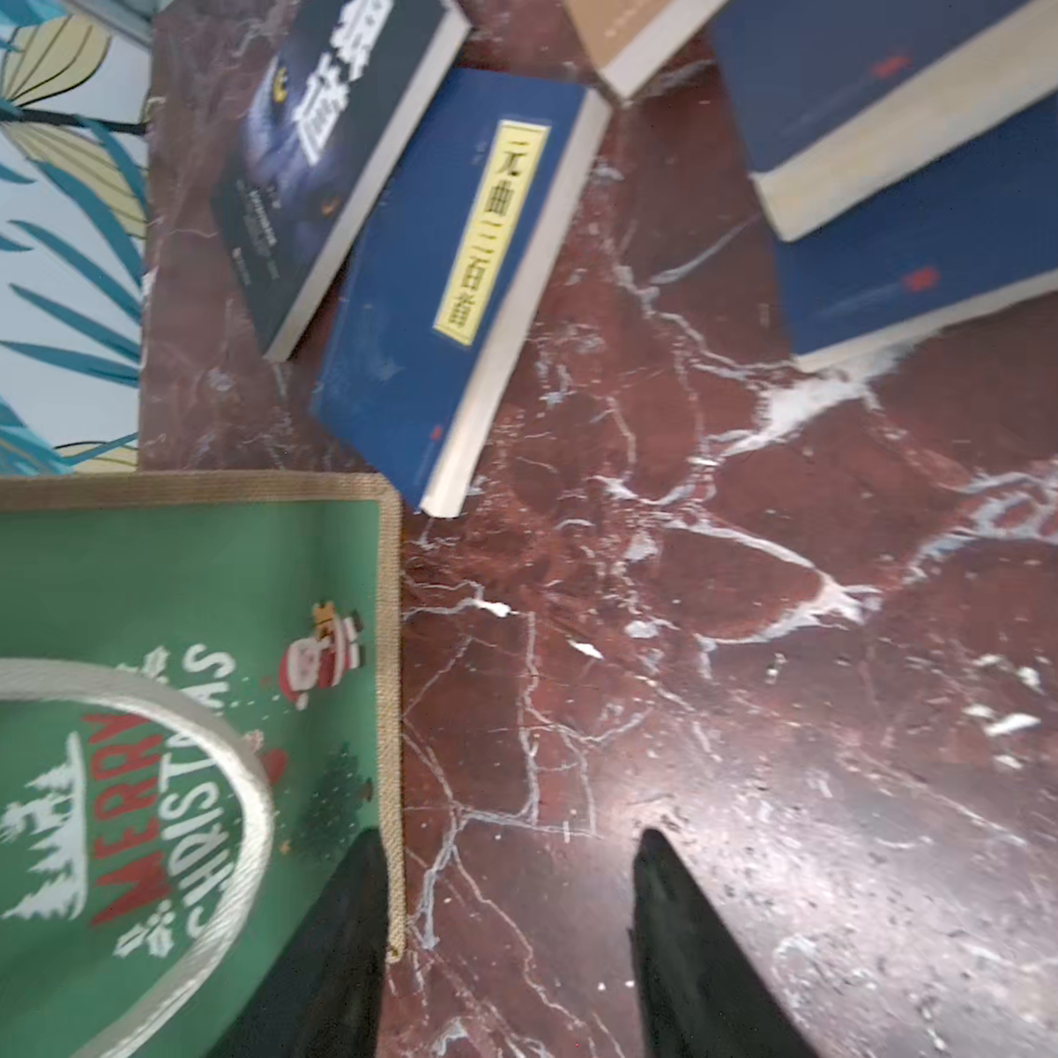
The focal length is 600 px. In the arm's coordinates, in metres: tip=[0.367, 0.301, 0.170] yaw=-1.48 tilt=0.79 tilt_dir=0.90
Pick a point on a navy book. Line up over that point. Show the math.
Navy book: at (463, 236)
Spot straight below the gripper: (757, 688)
Error right in the picture ≈ -0.128 m
Error up in the picture ≈ 0.188 m
Picture right, in the arm's axes = (cos(yaw), sin(yaw)) = (cos(-1.48), sin(-1.48)) = (0.091, -0.996)
Picture up, in the arm's axes = (-sin(yaw), cos(yaw)) = (0.996, 0.091)
Move = error right × picture right + error up × picture up = -0.128 × (0.091, -0.996) + 0.188 × (0.996, 0.091) = (0.176, 0.145) m
Goal = tip + move = (0.367, 0.301) + (0.176, 0.145) = (0.543, 0.446) m
Length of the move = √(0.176² + 0.145²) = 0.228 m
Lined up before moving (within 0.02 m)? 0.228 ≥ 0.02, so no
